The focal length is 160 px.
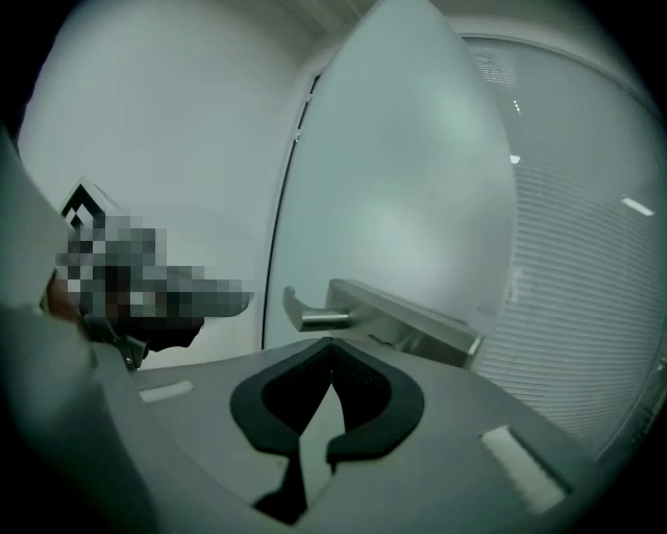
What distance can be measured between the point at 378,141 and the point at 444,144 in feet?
0.804

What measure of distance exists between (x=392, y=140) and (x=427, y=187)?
0.241m

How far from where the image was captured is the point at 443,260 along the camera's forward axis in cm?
40.5

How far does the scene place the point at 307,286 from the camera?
2.231ft

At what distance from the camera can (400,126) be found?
46.2 centimetres

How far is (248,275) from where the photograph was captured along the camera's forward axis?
0.792 m

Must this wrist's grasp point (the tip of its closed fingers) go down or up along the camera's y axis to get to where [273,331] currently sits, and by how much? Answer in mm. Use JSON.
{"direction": "down", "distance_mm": 319}

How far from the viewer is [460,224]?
0.379 meters

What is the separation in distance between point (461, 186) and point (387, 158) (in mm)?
274

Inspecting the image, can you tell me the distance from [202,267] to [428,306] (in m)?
0.970

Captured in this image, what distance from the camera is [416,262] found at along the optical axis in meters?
0.449

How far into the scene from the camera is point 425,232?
434 millimetres

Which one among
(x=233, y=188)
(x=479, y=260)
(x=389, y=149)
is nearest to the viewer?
(x=479, y=260)

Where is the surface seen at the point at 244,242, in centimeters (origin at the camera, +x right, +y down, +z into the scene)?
(-47.1, -11.2, 75.9)

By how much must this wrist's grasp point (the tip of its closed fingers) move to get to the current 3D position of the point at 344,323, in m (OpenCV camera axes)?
(0.016, 0.001, 0.031)

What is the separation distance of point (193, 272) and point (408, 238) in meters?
0.935

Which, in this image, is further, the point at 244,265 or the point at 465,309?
the point at 244,265

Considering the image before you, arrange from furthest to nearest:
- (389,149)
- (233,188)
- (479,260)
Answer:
(233,188) > (389,149) > (479,260)

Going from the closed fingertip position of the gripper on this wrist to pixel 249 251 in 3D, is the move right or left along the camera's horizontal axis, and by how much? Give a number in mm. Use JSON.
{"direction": "left", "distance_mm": 442}

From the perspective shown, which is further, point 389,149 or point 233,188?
point 233,188

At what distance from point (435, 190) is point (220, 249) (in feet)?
3.091

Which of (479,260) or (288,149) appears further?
(288,149)

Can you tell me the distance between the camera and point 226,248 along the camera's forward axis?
711mm

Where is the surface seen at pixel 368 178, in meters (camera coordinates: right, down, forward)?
(0.127, -0.316, 0.539)

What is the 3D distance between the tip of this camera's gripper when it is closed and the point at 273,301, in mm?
779

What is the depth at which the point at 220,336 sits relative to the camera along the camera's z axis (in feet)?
2.487

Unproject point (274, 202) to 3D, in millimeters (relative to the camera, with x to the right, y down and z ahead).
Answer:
(-318, -326, 783)
